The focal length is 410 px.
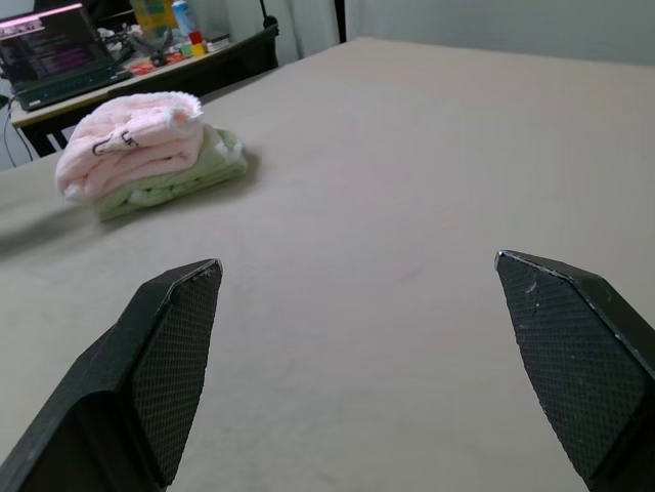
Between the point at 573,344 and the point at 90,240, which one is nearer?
the point at 573,344

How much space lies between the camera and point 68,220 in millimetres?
477

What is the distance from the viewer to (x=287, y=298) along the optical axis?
29.3 centimetres

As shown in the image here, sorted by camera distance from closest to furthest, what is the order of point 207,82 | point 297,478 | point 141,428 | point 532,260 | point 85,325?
point 141,428, point 532,260, point 297,478, point 85,325, point 207,82

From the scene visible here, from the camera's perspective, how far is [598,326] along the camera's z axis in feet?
0.221

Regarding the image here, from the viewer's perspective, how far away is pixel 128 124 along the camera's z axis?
41.4 centimetres

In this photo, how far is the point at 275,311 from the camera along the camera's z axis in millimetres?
285

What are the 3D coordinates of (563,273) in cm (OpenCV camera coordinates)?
(4.7, 0.5, 7.9)

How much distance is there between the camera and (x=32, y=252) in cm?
43.3

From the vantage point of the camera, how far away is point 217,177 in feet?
1.564

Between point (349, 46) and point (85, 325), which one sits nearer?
point (85, 325)

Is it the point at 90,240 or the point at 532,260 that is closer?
the point at 532,260

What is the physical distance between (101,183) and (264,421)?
34.1 cm

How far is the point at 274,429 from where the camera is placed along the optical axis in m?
0.213

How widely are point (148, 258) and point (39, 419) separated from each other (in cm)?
34.7

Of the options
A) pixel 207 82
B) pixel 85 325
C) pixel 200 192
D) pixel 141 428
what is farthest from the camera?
pixel 207 82

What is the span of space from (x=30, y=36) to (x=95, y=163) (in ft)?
3.701

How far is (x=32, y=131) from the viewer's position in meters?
1.051

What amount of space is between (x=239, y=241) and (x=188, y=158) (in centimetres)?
14.0

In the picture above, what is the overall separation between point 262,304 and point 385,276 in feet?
0.298

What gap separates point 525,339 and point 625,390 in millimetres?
29

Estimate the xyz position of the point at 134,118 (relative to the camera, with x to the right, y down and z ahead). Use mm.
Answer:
(-214, -146, 458)

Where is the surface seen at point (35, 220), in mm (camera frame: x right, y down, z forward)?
(-355, -31, 494)
